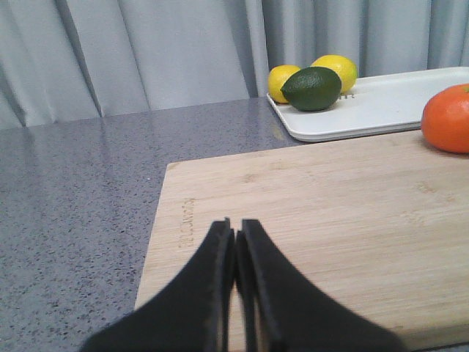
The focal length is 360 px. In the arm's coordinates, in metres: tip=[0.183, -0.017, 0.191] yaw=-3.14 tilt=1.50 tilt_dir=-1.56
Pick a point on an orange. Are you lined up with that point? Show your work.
Orange: at (445, 117)
Spot straight below the gripper: below the picture
Error right in the picture ~ 0.182 m
Error up in the picture ~ 0.208 m
Picture right, in the arm's axes = (cos(yaw), sin(yaw)) = (cos(-3.14), sin(-3.14)) = (-1.000, -0.002)
Picture up, in the arm's axes = (-sin(yaw), cos(yaw)) = (0.002, -1.000)
Move = error right * picture right + error up * picture up = 0.182 * (-1.000, -0.002) + 0.208 * (0.002, -1.000) = (-0.182, -0.208) m
Goal = tip + move = (0.183, -0.017) + (-0.182, -0.208) = (0.001, -0.225) m
Length of the move = sqrt((-0.182)**2 + (-0.208)**2) = 0.276 m
Lined up (within 0.02 m)? 0.276 >= 0.02, so no
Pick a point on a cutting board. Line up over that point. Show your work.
Cutting board: at (367, 213)
Spot straight below the gripper: below the picture
Error right in the picture ~ 0.091 m
Error up in the picture ~ 0.123 m
Picture right, in the arm's axes = (cos(yaw), sin(yaw)) = (cos(-3.14), sin(-3.14)) = (-1.000, -0.002)
Picture up, in the arm's axes = (-sin(yaw), cos(yaw)) = (0.002, -1.000)
Move = error right * picture right + error up * picture up = 0.091 * (-1.000, -0.002) + 0.123 * (0.002, -1.000) = (-0.091, -0.123) m
Goal = tip + move = (0.183, -0.017) + (-0.091, -0.123) = (0.092, -0.140) m
Length of the move = sqrt((-0.091)**2 + (-0.123)**2) = 0.153 m
Lined up to begin with (within 0.02 m)? 0.153 >= 0.02, so no
